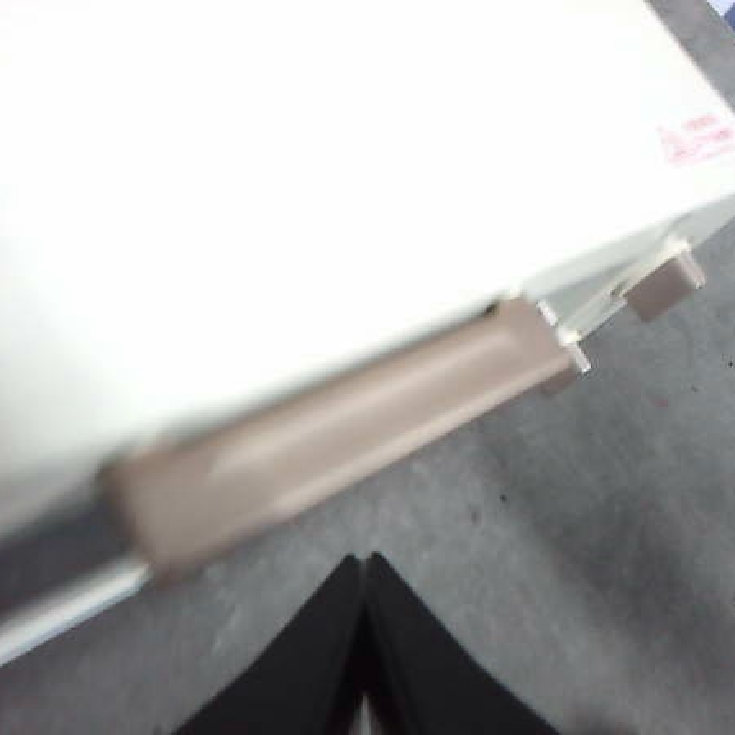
> Give the two-axis move, ignoring depth, that centers the gripper on the oven @ (240, 197).
1) left by 1.2 inches, then down by 2.1 inches
2) left by 1.2 inches, then up by 2.1 inches
3) right by 1.2 inches, then up by 2.1 inches
4) right by 1.2 inches, then down by 2.1 inches
2
> Measured only along the gripper's pointing direction, how far away from the fingertips is the oven @ (240, 197)?
1) 9.0 inches
2) 3.0 inches
3) 5.2 inches
2
